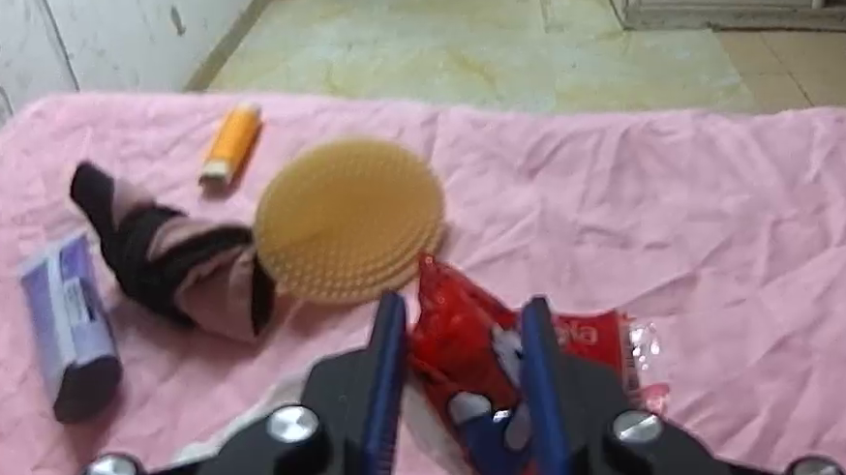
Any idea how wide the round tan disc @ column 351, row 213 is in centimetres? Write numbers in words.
Seven centimetres

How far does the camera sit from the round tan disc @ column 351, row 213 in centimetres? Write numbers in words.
Twenty-two centimetres

